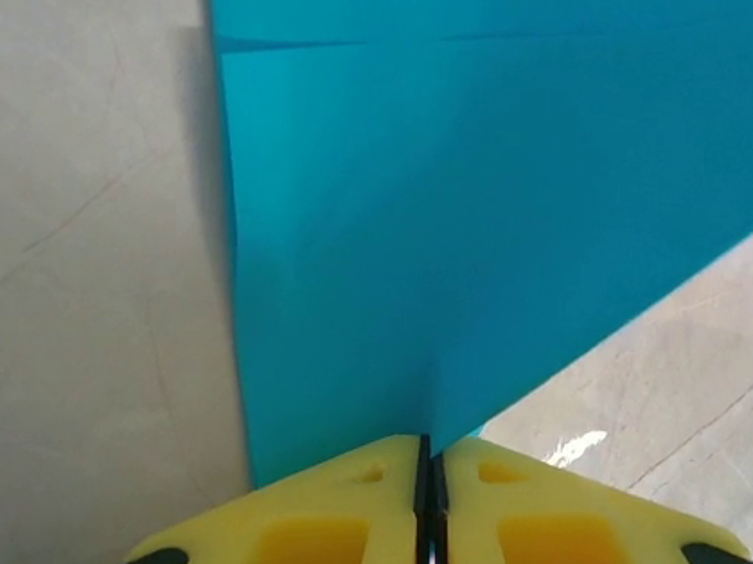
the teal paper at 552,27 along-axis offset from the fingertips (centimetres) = 4
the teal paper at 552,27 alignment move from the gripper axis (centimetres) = right: 2; up: 5
